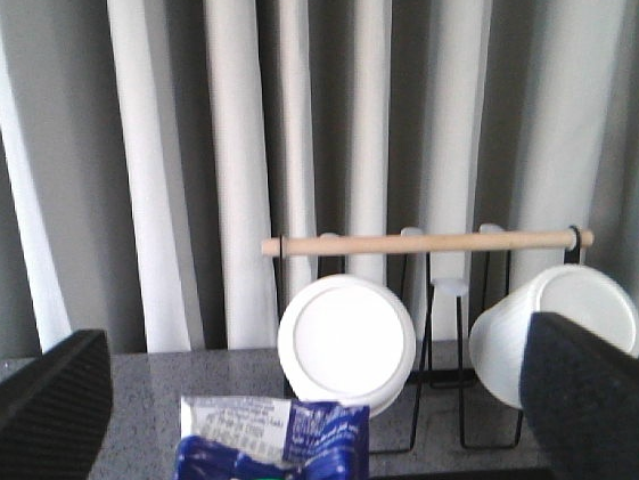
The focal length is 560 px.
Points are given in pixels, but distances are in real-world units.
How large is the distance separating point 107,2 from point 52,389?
17.82 inches

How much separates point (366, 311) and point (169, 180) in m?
0.25

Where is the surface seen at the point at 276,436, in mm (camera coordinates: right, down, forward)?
(-14, 65, 188)

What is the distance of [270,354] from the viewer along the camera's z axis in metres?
0.58

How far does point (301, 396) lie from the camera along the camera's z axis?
34.2 centimetres

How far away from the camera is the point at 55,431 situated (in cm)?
8.0

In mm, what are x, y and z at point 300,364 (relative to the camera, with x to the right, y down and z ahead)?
(-12, 75, 342)

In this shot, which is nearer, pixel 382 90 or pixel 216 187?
pixel 382 90

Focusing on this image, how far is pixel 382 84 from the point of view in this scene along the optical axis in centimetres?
47.7

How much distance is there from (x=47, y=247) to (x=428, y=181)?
36.3cm

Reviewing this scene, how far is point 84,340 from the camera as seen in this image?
9.2cm

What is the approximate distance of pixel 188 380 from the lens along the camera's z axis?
0.55m

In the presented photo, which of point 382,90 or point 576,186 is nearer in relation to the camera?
point 382,90

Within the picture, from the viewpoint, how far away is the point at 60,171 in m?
0.52

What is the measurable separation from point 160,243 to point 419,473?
303 millimetres

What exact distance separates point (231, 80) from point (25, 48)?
0.573 ft

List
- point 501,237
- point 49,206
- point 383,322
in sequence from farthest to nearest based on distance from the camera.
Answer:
point 49,206
point 501,237
point 383,322

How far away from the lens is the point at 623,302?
36.4cm

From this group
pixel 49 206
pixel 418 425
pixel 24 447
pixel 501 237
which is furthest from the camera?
pixel 49 206

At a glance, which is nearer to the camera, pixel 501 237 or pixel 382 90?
pixel 501 237

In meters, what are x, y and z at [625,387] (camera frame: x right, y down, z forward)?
(0.040, 0.019, 0.073)

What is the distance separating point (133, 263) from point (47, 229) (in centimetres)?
9.2

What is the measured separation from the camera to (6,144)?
19.69 inches
